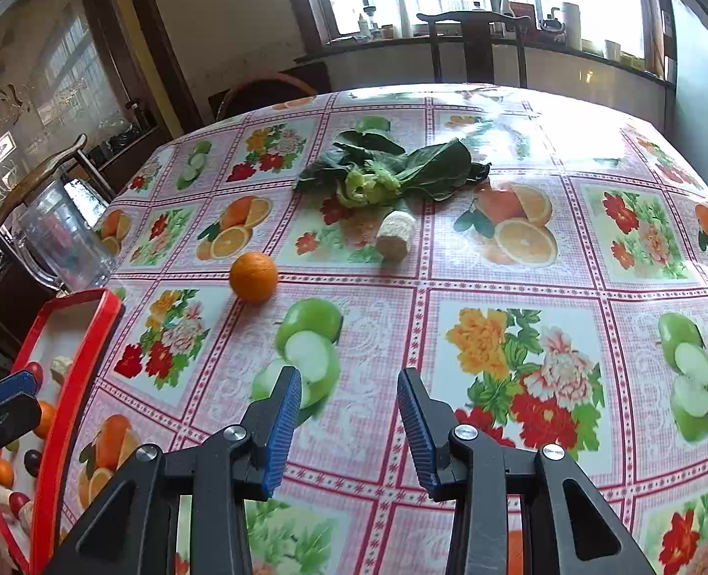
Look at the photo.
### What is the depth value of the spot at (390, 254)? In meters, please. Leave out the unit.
0.198

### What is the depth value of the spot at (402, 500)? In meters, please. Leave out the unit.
0.108

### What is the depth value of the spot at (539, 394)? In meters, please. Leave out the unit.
0.124

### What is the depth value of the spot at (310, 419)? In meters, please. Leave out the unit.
0.142

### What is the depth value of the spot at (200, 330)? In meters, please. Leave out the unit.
0.198

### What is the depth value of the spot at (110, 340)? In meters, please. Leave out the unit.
0.213

